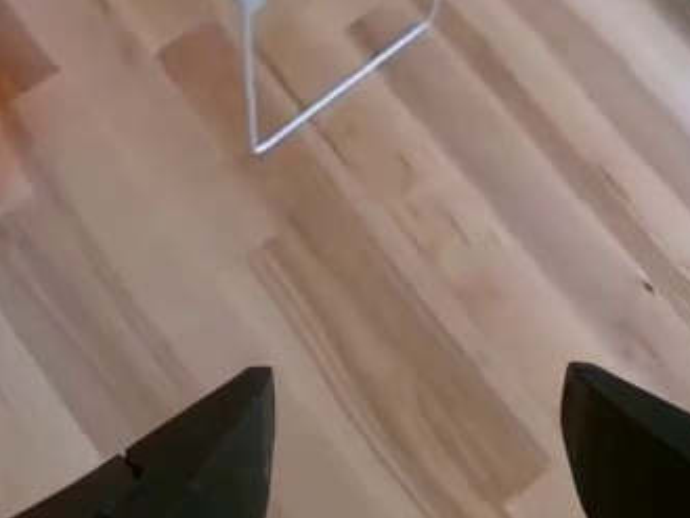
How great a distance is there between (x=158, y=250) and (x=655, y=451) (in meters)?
0.29

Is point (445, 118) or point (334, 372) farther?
point (445, 118)

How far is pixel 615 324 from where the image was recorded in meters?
0.34

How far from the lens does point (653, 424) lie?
0.262 ft

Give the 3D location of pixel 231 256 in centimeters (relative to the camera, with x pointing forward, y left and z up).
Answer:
(33.6, 5.5, 0.1)

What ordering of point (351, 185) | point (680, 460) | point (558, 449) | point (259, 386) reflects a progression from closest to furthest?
point (680, 460)
point (259, 386)
point (558, 449)
point (351, 185)

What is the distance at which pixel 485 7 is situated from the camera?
0.38 meters

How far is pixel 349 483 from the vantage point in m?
0.31

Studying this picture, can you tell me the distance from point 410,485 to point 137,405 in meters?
0.13

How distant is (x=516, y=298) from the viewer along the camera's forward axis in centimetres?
34.0

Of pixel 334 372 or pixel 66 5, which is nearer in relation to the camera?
pixel 334 372

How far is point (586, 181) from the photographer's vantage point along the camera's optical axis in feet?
1.18

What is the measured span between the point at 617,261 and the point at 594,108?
0.09 m

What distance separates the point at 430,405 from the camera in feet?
1.06

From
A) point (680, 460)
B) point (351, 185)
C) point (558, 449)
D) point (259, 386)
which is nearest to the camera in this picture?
point (680, 460)

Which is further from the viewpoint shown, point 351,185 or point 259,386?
point 351,185

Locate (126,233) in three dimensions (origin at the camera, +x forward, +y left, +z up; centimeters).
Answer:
(33.6, 10.6, 1.2)

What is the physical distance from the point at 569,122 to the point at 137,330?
9.80 inches

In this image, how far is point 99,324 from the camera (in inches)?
12.73

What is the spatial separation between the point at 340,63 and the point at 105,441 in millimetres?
223

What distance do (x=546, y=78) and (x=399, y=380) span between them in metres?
0.18

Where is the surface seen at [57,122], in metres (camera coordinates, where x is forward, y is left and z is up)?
(0.349, 0.145, 0.069)

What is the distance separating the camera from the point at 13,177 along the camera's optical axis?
0.34 metres
